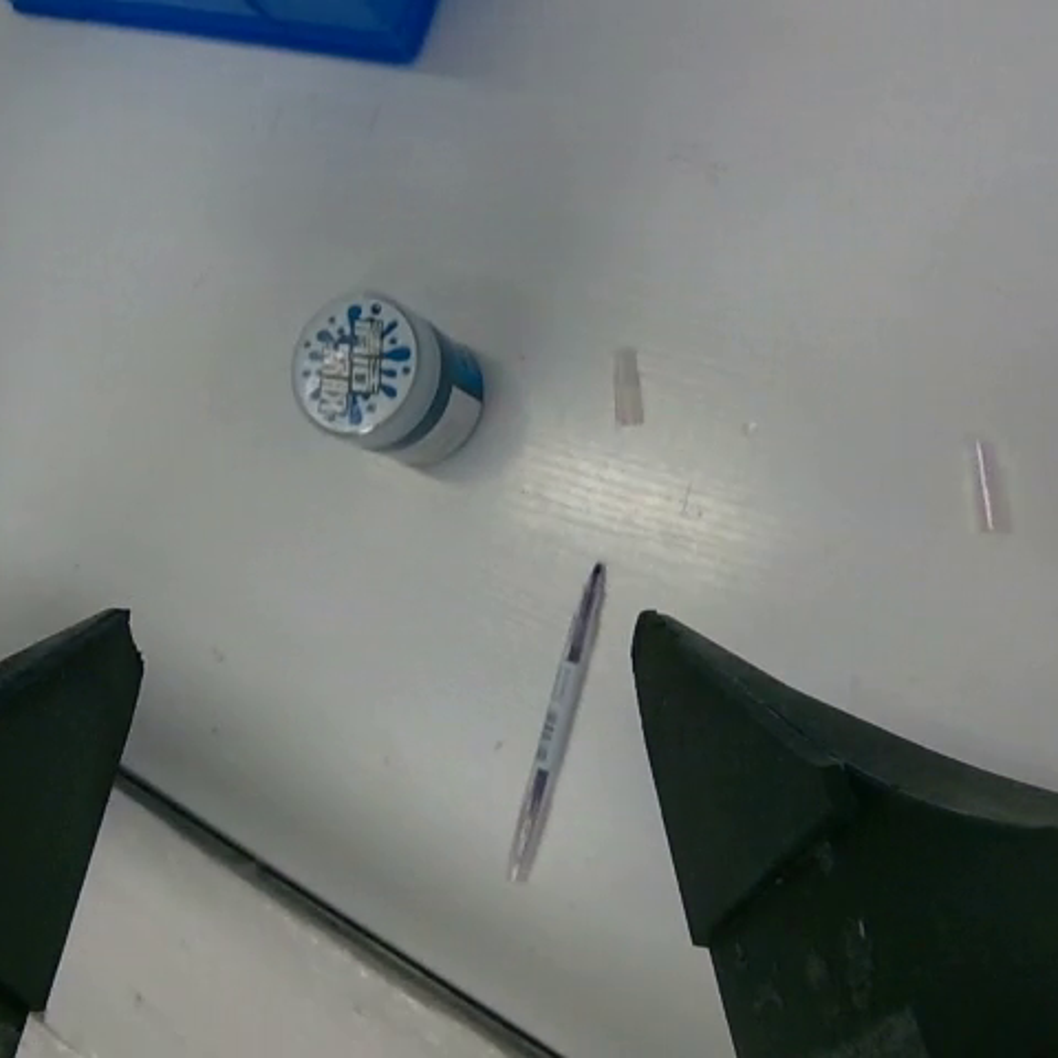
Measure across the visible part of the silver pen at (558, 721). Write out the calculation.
Physical span ≈ 14.7 cm
Endpoints: (515, 881), (601, 562)
Span in the image = √((601 - 515)² + (881 - 562)²) = 330 px
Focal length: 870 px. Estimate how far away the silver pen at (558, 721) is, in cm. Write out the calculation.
Distance = focal length × physical span / span in the image = 870 × 14.7 / 330 = 38.8 cm
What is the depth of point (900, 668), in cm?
32.7
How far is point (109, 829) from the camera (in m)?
0.48
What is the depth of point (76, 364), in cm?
53.6
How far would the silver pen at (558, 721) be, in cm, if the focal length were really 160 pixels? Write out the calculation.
Distance = focal length × physical span / span in the image = 160 × 14.7 / 330 = 7.1 cm
